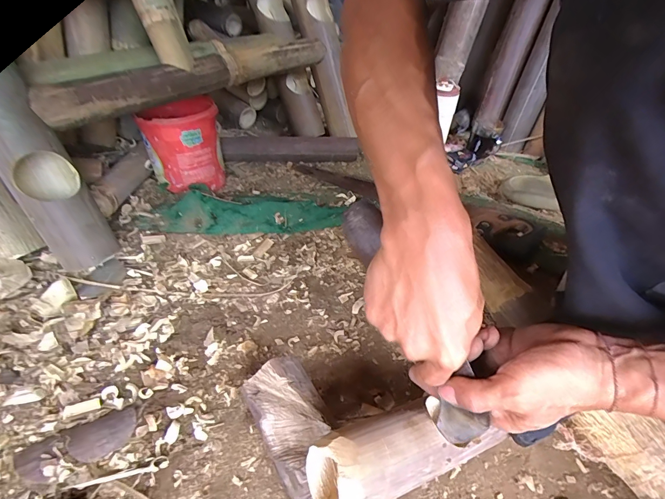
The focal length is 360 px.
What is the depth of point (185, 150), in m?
0.622
